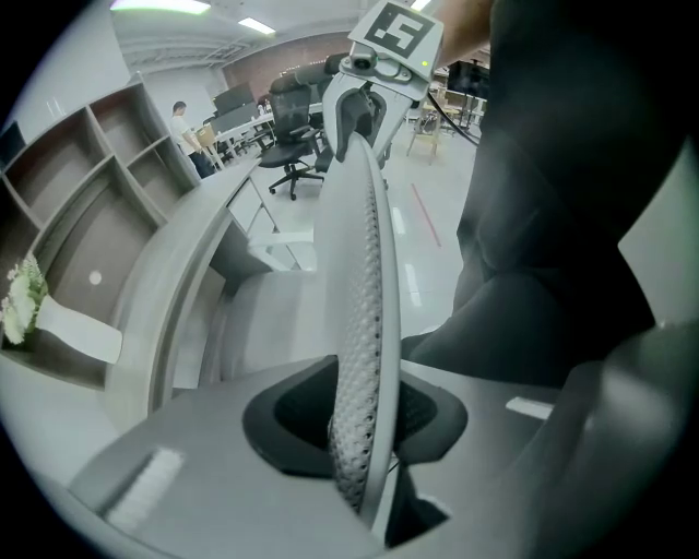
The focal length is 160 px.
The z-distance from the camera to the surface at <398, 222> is 1.29 metres.
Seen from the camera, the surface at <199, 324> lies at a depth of 0.60 metres.
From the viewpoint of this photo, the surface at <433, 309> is 0.92 metres away.
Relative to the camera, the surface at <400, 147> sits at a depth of 2.11 metres.
